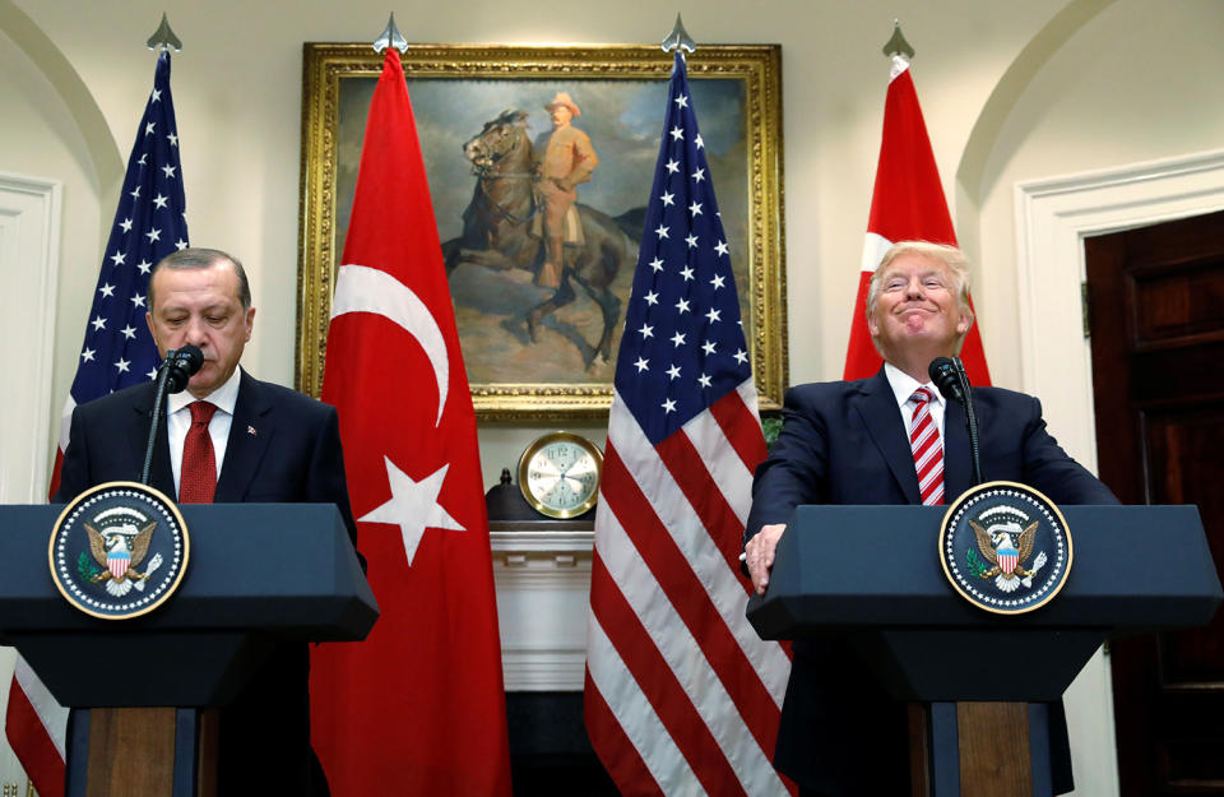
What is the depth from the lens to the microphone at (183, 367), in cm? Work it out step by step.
Opposite edges: (196, 345), (160, 394)
True size across the view: about 10.0 cm
Size in pixels = sqrt((196 - 160)^2 + (394 - 345)^2) = 61 px
Focal length: about 1300 px
Distance from the camera = focal length * true size / size in pixels = 1300 * 10.0 / 61 = 213.1 cm
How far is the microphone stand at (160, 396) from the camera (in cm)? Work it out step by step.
Opposite edges: (167, 358), (148, 484)
True size across the view: about 19.9 cm
Size in pixels = sqrt((167 - 148)^2 + (484 - 358)^2) = 127 px
Distance from the camera = focal length * true size / size in pixels = 1300 * 19.9 / 127 = 203.7 cm
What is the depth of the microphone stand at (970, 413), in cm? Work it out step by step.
Opposite edges: (958, 357), (981, 483)
True size across the view: about 19.8 cm
Size in pixels = sqrt((981 - 958)^2 + (483 - 357)^2) = 128 px
Distance from the camera = focal length * true size / size in pixels = 1300 * 19.8 / 128 = 201.1 cm
